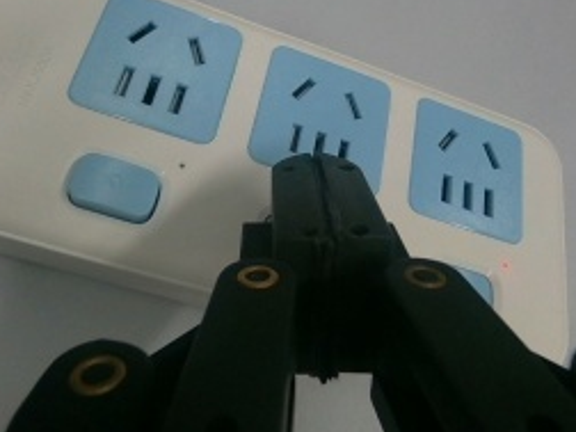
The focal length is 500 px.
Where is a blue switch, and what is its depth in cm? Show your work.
Pixel: (113, 190)
Edges: (68, 172), (155, 201)
Apparent span = sqrt((155 - 68)^2 + (201 - 172)^2) = 92 px
Actual span: about 1.9 cm
Distance = focal length * actual span / apparent span = 500 * 1.9 / 92 = 10.3 cm
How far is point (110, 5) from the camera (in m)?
0.120
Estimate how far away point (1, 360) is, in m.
0.113
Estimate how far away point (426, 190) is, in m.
0.126
